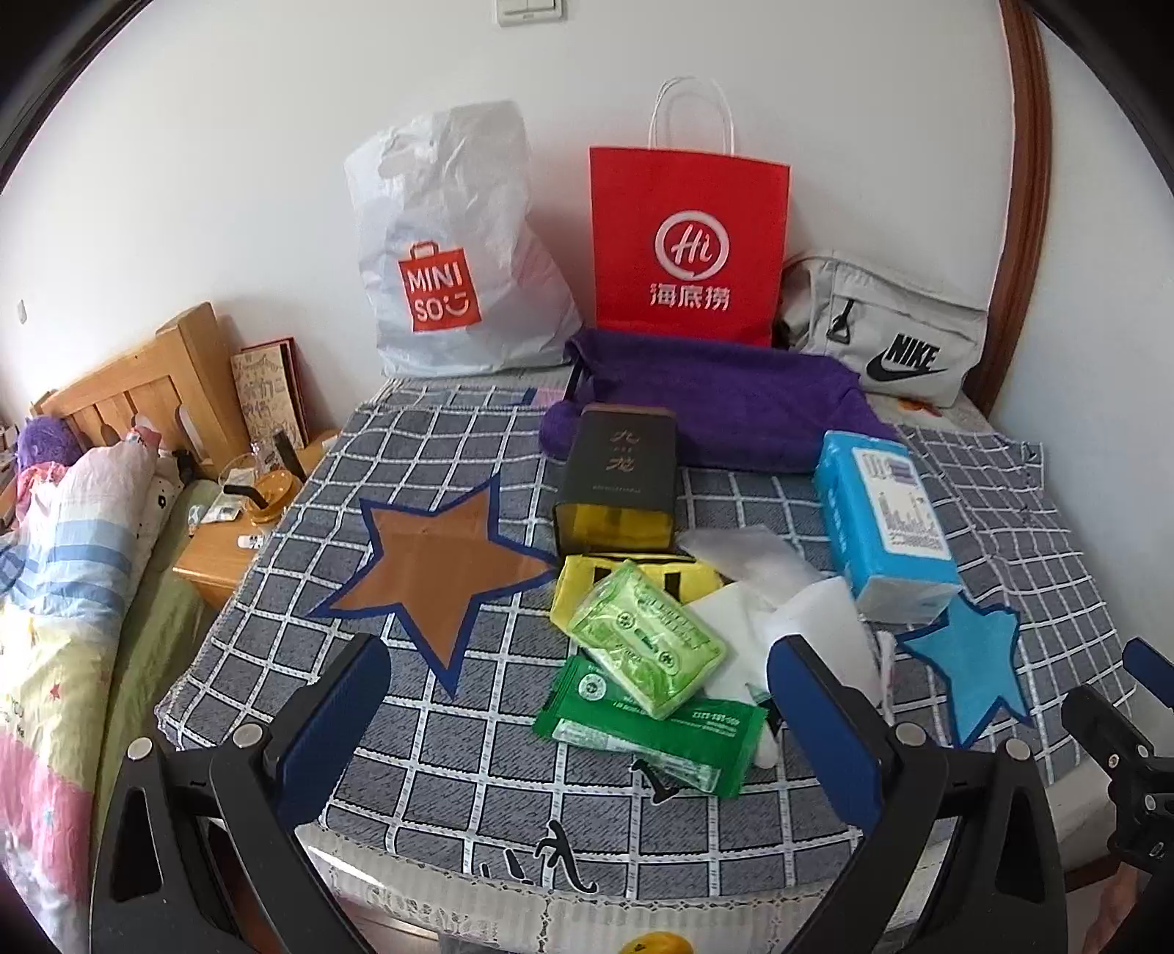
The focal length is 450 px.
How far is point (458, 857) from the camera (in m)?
0.181
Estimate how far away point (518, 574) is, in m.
0.321
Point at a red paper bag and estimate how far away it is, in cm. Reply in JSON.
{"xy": [687, 243], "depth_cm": 44.0}
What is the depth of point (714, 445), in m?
0.377
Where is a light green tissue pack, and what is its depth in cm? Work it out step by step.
Location: (650, 646)
Edges: (609, 678), (679, 602)
Apparent size = sqrt((679 - 609)**2 + (678 - 602)**2) = 103 px
Real size ~ 5.5 cm
Distance from the camera = focal length * real size / apparent size = 450 * 5.5 / 103 = 24.0 cm
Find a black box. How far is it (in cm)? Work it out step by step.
Location: (621, 478)
Edges: (559, 485), (677, 485)
Apparent size = 677 - 559 = 118 px
Real size ~ 7.8 cm
Distance from the camera = focal length * real size / apparent size = 450 * 7.8 / 118 = 29.7 cm
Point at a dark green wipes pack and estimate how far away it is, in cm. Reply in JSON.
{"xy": [654, 727], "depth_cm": 22.5}
